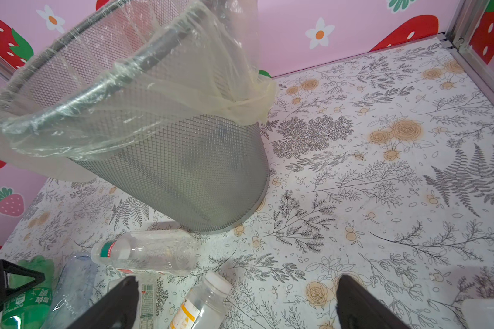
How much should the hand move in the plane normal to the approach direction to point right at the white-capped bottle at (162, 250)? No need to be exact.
The alignment correction needed for the white-capped bottle at (162, 250) in the tool frame is 5 inches left and 7 inches down.
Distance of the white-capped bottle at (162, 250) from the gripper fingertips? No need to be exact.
The gap from the gripper tips to the white-capped bottle at (162, 250) is around 12 inches.
